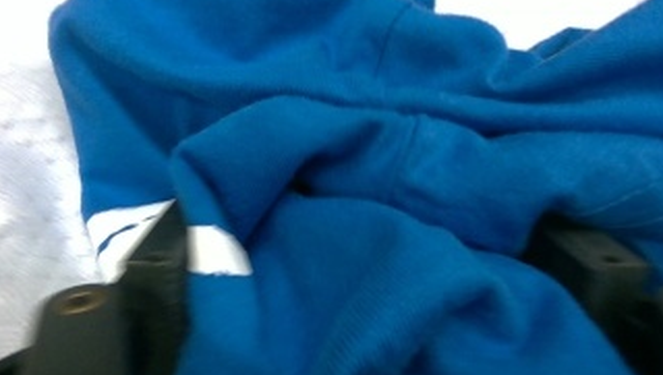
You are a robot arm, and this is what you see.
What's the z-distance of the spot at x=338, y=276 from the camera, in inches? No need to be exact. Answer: 3
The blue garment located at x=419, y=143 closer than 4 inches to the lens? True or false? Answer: True.
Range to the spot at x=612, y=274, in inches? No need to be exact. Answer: 3
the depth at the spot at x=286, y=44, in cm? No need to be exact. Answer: 10
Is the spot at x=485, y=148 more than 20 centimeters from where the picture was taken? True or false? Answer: False.
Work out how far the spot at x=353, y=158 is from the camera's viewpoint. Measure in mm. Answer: 86
